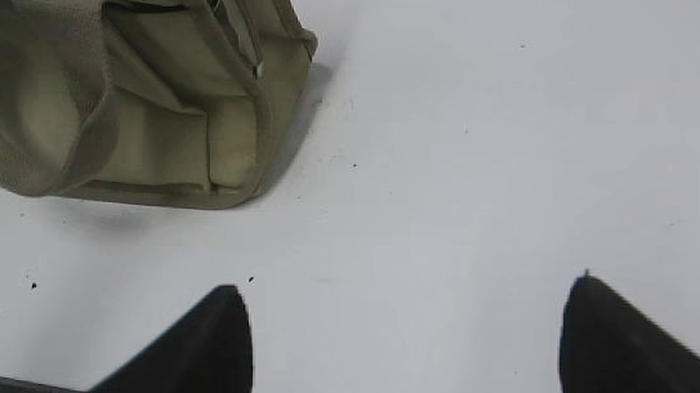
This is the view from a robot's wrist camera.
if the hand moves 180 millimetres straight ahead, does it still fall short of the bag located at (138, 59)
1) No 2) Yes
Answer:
2) Yes
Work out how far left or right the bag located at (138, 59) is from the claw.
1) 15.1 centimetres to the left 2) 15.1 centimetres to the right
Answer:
1) 15.1 centimetres to the left
